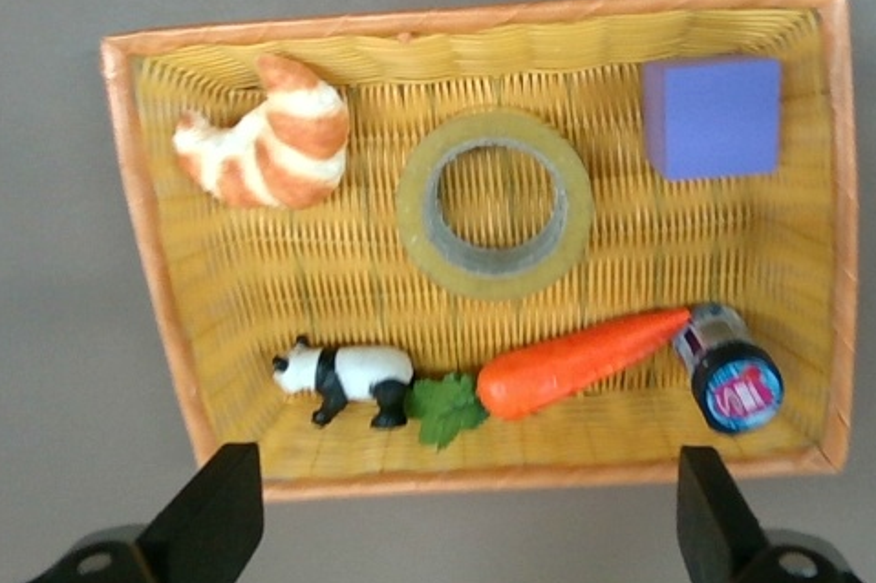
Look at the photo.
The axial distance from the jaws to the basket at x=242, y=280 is 11.6 inches.
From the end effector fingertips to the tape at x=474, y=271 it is 10.0 inches.
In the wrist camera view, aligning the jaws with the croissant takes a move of 4.7 inches to the left and 3.0 inches up.
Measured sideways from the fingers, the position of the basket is 6.6 inches to the left.
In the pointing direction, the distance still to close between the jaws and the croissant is 9.4 inches.
